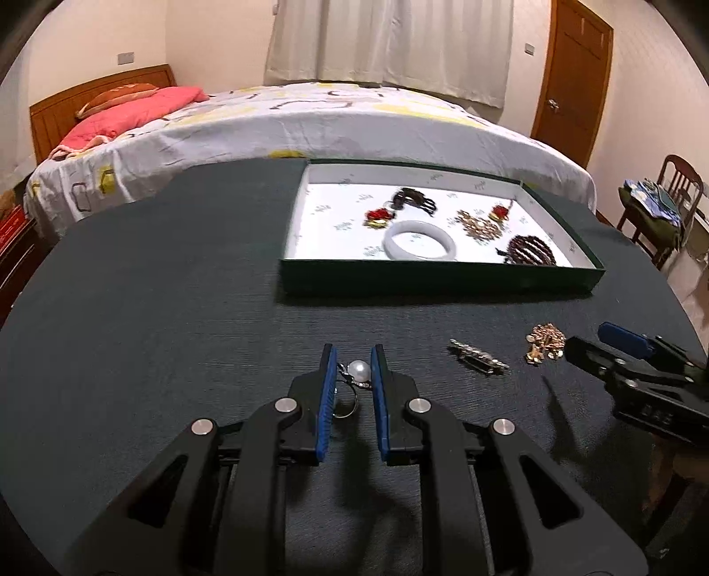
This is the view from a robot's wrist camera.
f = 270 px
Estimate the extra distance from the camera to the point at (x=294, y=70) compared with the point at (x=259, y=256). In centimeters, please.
approximately 113 cm
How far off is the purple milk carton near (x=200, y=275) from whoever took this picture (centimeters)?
no purple milk carton visible
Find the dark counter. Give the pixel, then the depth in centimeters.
(x=155, y=310), 18 cm
